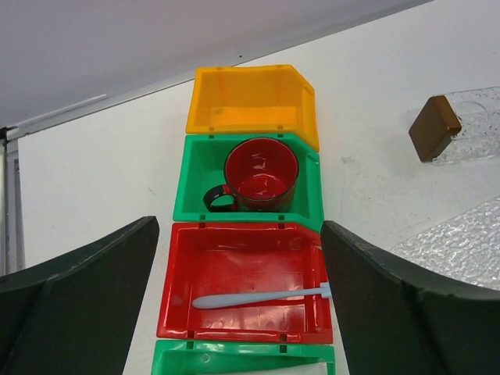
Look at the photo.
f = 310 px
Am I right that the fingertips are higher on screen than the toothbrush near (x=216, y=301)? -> Yes.
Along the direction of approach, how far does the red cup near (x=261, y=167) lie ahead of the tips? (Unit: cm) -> About 21.5 centimetres along the axis.
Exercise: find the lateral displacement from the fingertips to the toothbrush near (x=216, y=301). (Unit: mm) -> My estimate is 34 millimetres to the left.
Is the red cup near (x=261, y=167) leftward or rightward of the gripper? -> Easy: right.
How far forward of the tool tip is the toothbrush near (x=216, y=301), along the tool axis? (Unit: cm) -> 4.8 centimetres more.
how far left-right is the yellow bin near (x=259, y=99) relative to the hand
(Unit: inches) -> 0.7 inches to the right, roughly.
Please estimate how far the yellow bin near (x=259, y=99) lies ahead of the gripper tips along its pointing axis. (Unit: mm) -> Approximately 345 millimetres.
